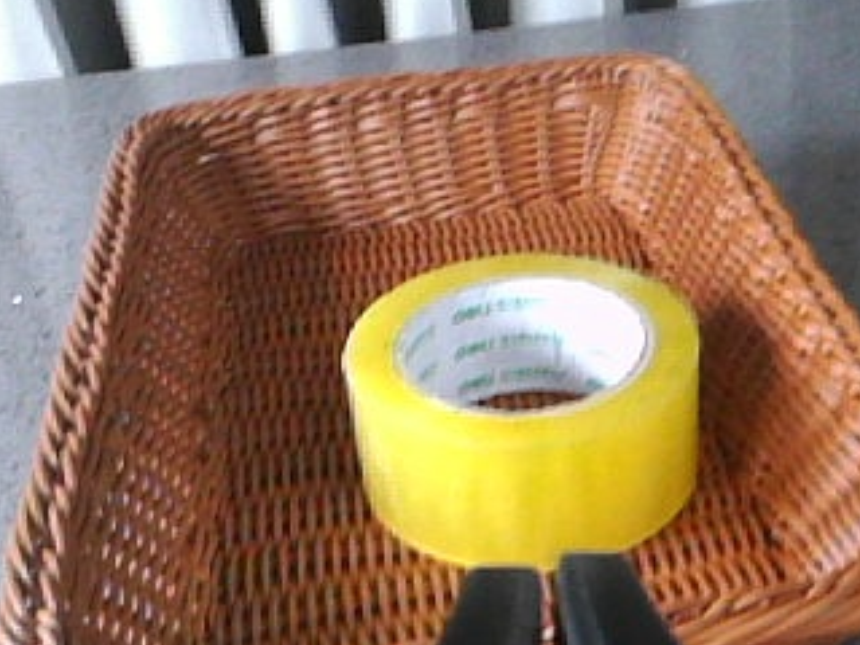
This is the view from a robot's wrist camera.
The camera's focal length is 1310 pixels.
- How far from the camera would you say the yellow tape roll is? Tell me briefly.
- The yellow tape roll is at a depth of 0.460 metres.
